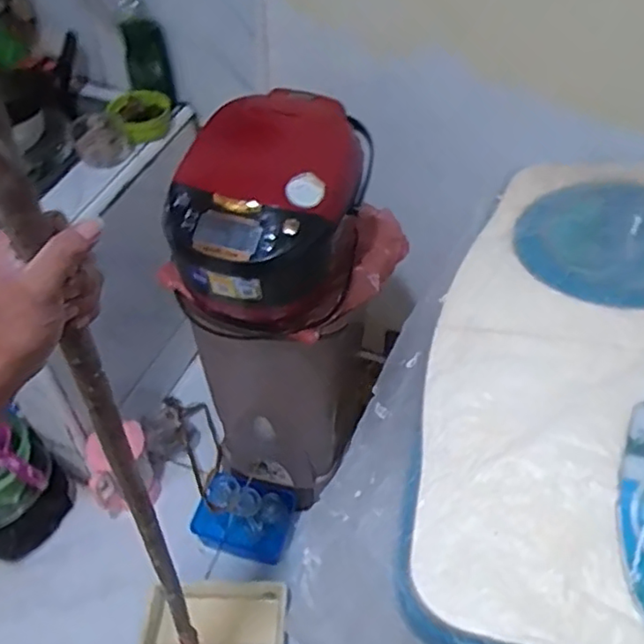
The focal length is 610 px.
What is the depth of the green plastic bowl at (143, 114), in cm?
127.2
